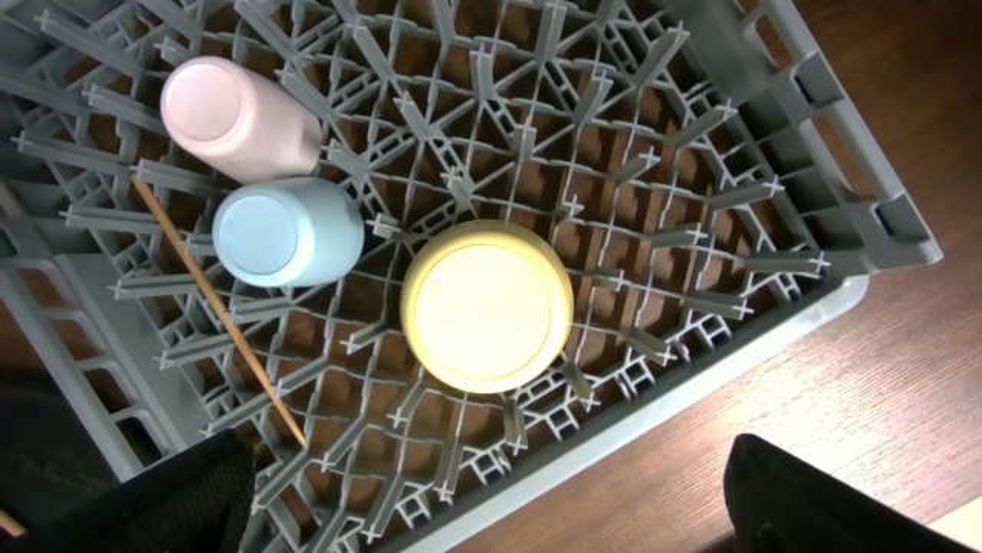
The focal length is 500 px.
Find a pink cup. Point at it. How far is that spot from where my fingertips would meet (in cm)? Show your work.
Where the fingertips would meet: pixel (485, 457), depth: about 9.5 cm
Pink cup: pixel (238, 119), depth: about 28.3 cm
Ahead = object depth - fingertip depth = 28.3 - 9.5 = 18.8 cm
Right of the fingertips: about -14.2 cm
Down from the fingertips: about -12.4 cm
Straight-line distance = sqrt(ahead^2 + right^2 + down^2) = sqrt(18.8^2 + (-14.2)^2 + (-12.4)^2) = 26.6 cm
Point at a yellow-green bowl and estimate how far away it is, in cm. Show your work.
Position in the image: (487, 304)
Opposite edges: (487, 220), (487, 394)
Span in the image = 394 - 220 = 174 px
Real span: about 10.6 cm
Distance from the camera = focal length * real span / span in the image = 500 * 10.6 / 174 = 30.5 cm
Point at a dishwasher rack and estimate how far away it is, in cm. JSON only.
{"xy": [860, 200], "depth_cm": 31.0}
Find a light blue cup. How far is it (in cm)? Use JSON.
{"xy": [284, 231], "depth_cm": 27.3}
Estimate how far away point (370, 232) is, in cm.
38.2
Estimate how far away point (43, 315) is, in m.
0.305
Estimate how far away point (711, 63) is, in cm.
35.5
